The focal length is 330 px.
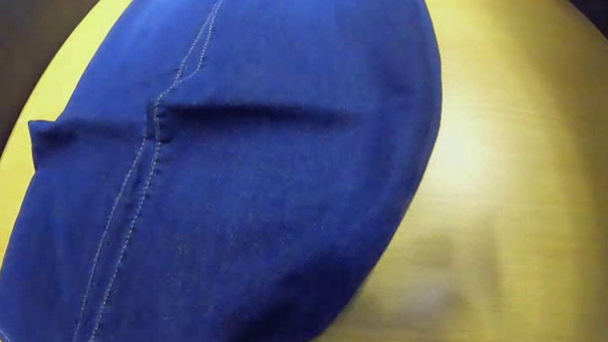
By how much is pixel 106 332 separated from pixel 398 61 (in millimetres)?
268

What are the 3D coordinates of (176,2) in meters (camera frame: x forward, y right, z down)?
(0.315, -0.133, -0.240)

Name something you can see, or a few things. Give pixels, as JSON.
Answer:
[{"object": "wooden table", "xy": [547, 166]}]

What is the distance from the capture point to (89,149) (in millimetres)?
233

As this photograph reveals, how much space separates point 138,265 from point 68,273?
0.265 feet

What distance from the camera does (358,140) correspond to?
0.163m

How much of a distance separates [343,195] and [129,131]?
0.176m

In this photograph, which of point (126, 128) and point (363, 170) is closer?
point (363, 170)

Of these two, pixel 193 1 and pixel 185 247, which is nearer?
pixel 185 247

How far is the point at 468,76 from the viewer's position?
0.528 feet

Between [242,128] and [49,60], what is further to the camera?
[49,60]

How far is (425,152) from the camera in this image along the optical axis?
15.1cm

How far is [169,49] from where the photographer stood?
26.3 cm

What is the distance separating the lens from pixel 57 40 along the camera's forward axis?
0.415 metres

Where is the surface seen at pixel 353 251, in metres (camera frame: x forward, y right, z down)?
(0.139, 0.023, 0.040)

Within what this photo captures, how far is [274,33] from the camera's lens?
22.2 centimetres

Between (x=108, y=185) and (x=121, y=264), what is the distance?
73 millimetres

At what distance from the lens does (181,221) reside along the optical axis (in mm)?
173
